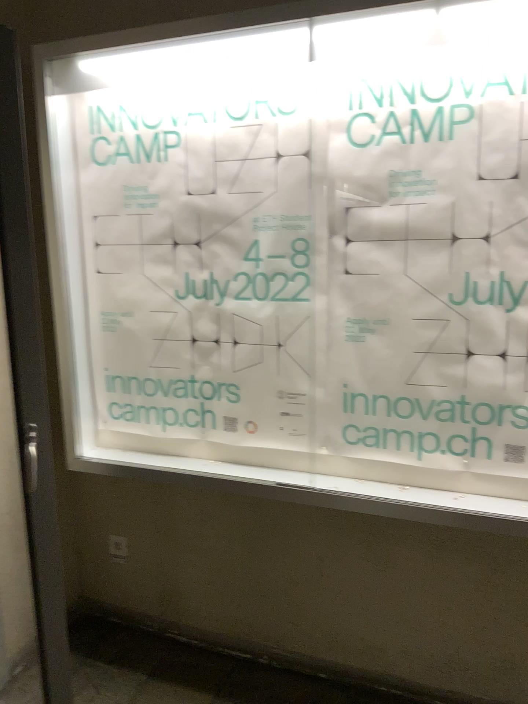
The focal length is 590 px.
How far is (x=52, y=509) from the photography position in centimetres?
169

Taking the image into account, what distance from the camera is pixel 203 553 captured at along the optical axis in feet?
7.42

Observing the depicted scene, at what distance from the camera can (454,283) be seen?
5.66 feet

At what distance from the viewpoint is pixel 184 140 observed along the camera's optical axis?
6.48 ft

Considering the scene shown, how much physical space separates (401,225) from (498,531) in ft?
3.24

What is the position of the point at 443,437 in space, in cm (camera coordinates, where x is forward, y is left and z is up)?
(182, -56, -29)

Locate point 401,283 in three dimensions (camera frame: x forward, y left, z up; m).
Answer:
(1.79, -0.42, 0.19)

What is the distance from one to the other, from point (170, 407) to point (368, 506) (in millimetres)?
790

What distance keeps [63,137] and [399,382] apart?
1.48 m

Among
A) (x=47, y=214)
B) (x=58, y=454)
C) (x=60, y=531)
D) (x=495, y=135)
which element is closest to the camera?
(x=495, y=135)

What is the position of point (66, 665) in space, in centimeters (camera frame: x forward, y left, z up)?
(176, 59, -96)

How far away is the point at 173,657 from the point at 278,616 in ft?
1.48

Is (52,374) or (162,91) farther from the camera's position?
(162,91)

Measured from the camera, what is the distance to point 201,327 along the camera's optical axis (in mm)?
2064

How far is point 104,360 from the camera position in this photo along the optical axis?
7.33ft

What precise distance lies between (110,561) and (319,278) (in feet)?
4.89

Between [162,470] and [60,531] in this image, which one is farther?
[60,531]

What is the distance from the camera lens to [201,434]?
2.14 metres

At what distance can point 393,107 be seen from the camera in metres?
1.72

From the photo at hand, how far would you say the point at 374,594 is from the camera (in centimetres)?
203

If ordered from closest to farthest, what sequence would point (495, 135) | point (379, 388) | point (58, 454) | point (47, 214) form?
1. point (495, 135)
2. point (379, 388)
3. point (58, 454)
4. point (47, 214)

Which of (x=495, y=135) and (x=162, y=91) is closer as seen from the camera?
(x=495, y=135)

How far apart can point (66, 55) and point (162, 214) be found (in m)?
0.65
